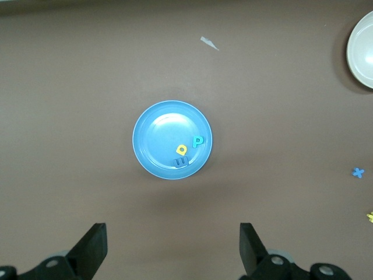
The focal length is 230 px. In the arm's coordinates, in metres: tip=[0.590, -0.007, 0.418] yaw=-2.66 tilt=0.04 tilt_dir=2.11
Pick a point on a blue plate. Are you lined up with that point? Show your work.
Blue plate: pixel (154, 134)
Going straight down, the gripper lands at: (184, 146)
Offset right in the picture ≈ -0.074 m
Offset up in the picture ≈ 0.031 m
Picture right, in the arm's axes = (cos(yaw), sin(yaw)) = (cos(-2.66), sin(-2.66)) = (-0.886, -0.463)
Picture up, in the arm's axes = (-sin(yaw), cos(yaw)) = (0.463, -0.886)
Move = offset right · picture right + offset up · picture up = -0.074 · (-0.886, -0.463) + 0.031 · (0.463, -0.886) = (0.080, 0.007) m
New position = tip + move = (0.590, -0.007) + (0.080, 0.007) = (0.670, 0.000) m
Distance to move = √(0.080² + 0.007²) = 0.080 m
Lined up (within 0.02 m)? 0.080 ≥ 0.02, so no
